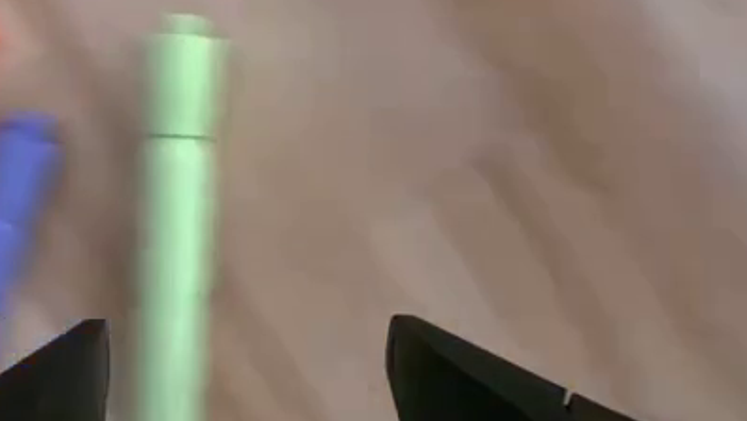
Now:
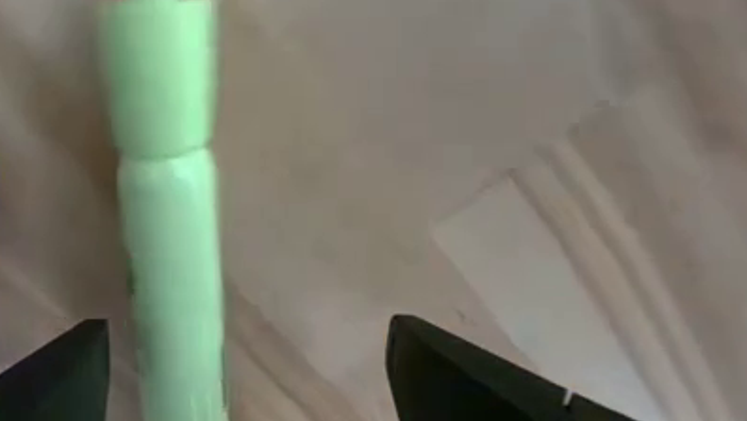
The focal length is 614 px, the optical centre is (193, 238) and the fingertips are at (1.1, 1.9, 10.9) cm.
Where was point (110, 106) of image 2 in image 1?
[143, 106]
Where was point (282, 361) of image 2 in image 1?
[251, 328]
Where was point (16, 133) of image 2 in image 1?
[82, 131]
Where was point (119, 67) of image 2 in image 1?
[151, 77]
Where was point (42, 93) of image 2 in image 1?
[105, 106]
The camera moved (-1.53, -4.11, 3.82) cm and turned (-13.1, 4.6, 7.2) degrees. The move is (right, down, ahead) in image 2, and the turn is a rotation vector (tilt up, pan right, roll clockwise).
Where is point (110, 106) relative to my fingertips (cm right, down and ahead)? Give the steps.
Match in image 1: (143, 106)
Lens distortion: small
Without the rotation = (143, 106) rotated by (13.1, -4.6, -7.2) degrees = (60, -42)
Shift in y = -42 - 106 = -148 px
Pixels from centre = -42 - 238 = -280 px
Depth = (focal length * move down - pixels from centre * move ahead) / shift = (614 * (-4.11) - (-280) * 3.82) / (-148) = (-2523.54 - (-1069.6)) / (-148) = -1453.94 / (-148) = 9.8 cm
Right of the camera = (x - centre x) * depth / focal length = (110 - 193) * 9.8 / 614 = -1.3 cm
Down from the camera = (y - centre y) * depth / focal length = (106 - 238) * 9.8 / 614 = -2.1 cm
From the fingertips = (right, down, depth) - fingertips = (-1.3, -2.1, 9.8) - (1.1, 1.9, 10.9) = (-2.4, -4.0, -1.1) cm
Would closing now pinch that exact spot? no
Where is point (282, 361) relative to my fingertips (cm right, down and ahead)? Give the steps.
Match in image 1: (251, 328)
Lens distortion: small
Without the rotation = (251, 328) rotated by (13.1, -4.6, -7.2) degrees = (203, 182)
Shift in y = 182 - 361 = -179 px
Pixels from centre = 182 - 238 = -56 px
Depth = (focal length * move down - pixels from centre * move ahead) / shift = (614 * (-4.11) - (-56) * 3.82) / (-179) = (-2523.54 - (-213.92)) / (-179) = -2309.62 / (-179) = 12.9 cm
Right of the camera = (x - centre x) * depth / focal length = (282 - 193) * 12.9 / 614 = 1.9 cm
Down from the camera = (y - centre y) * depth / focal length = (361 - 238) * 12.9 / 614 = 2.6 cm
From the fingertips = (right, down, depth) - fingertips = (1.9, 2.6, 12.9) - (1.1, 1.9, 10.9) = (0.8, 0.7, 2.0) cm
Would closing now pinch that exact spot? no
